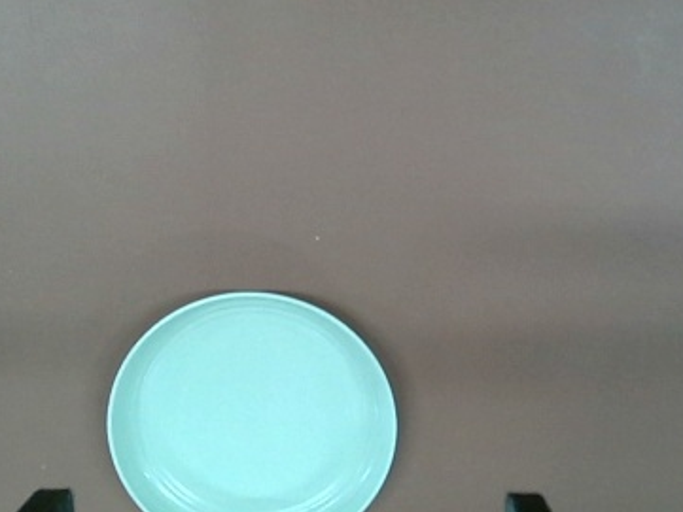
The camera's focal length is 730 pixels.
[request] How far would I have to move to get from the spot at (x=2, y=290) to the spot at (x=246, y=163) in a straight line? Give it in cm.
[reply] 19.2
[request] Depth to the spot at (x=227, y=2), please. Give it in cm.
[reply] 46.6
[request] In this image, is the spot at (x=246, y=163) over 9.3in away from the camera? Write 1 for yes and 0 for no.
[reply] 1
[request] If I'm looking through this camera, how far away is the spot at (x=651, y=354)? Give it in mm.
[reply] 521
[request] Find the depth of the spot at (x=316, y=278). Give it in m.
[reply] 0.507
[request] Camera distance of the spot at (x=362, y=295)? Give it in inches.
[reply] 20.1
